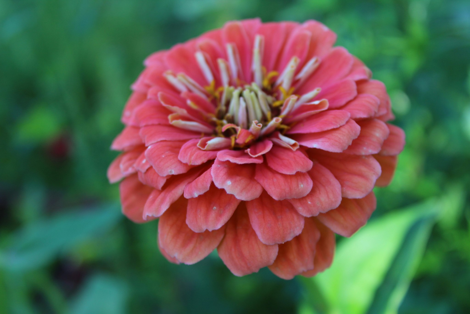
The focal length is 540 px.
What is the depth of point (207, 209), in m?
0.138
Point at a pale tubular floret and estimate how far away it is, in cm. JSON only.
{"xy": [258, 59], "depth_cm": 16.8}
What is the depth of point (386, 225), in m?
0.179
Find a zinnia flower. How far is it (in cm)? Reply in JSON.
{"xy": [255, 146], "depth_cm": 15.0}
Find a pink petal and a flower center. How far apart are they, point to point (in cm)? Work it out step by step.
Pink petal: pixel (244, 246), depth ≈ 13.7 cm
Flower center: pixel (249, 97), depth ≈ 16.0 cm
Gap across the image ≈ 4.0 cm
Depth gap = 16.0 − 13.7 = 2.3 cm
Straight-line distance = √(gap across the image² + depth gap²) = √(4.0² + 2.3²) = 4.6 cm
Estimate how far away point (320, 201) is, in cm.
13.4
